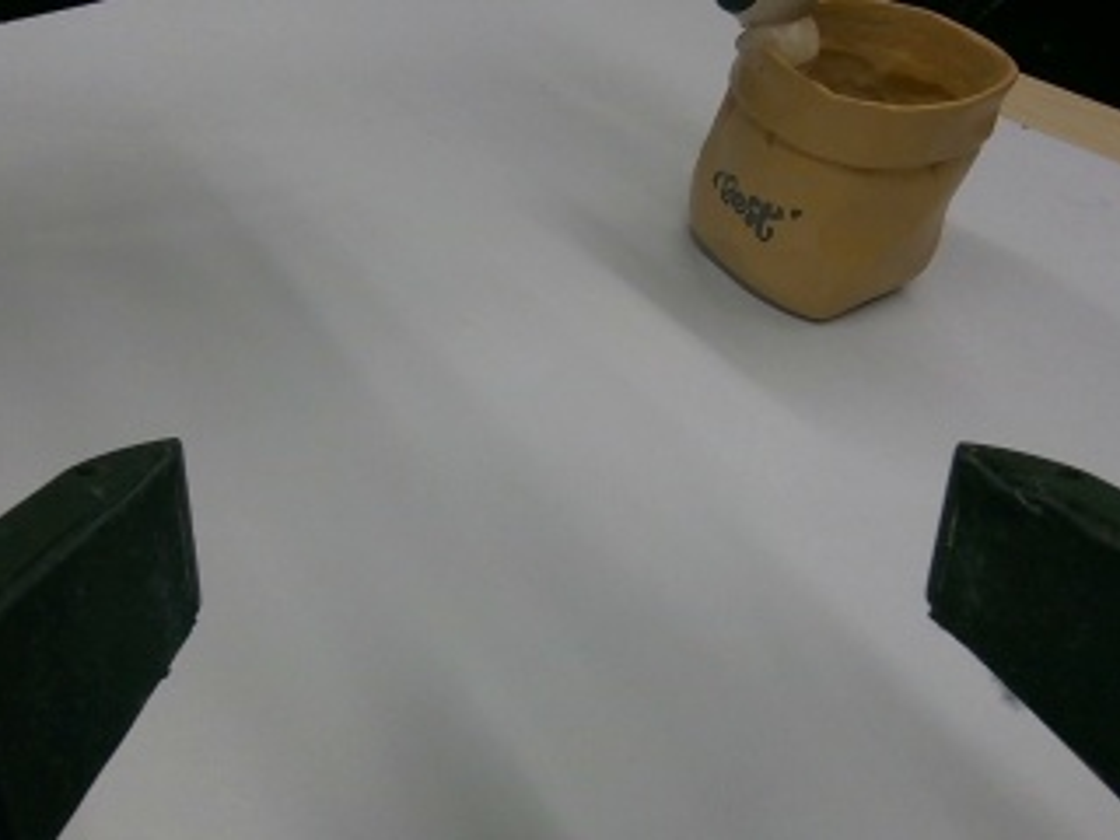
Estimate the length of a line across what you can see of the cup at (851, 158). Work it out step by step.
Physical size ~ 7.6 cm
Edges: (722, 99), (948, 203)
Apparent size = sqrt((948 - 722)**2 + (203 - 99)**2) = 249 px
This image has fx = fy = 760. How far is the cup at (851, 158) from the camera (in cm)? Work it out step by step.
Depth = focal length * physical size / apparent size = 760 * 7.6 / 249 = 23.2 cm
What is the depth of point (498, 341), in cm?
25.4
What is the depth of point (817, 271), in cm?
24.1
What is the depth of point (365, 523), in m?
0.21
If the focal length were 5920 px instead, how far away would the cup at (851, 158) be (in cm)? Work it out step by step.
Depth = focal length * physical size / apparent size = 5920 * 7.6 / 249 = 180.7 cm
